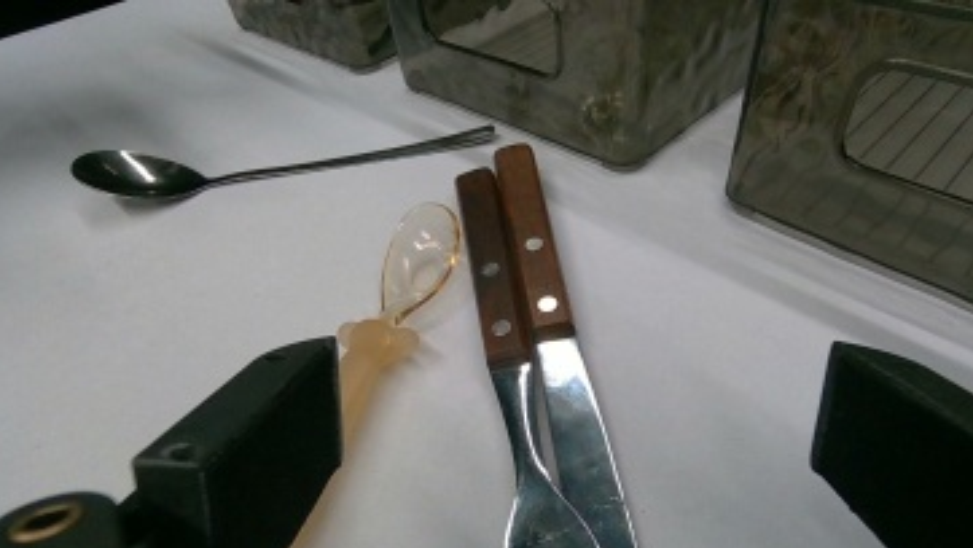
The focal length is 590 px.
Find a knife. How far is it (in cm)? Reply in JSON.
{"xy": [587, 482], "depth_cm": 14.5}
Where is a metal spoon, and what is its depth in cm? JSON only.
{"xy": [124, 173], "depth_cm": 25.9}
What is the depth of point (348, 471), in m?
0.156
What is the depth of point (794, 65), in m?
0.168
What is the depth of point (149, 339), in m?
0.200
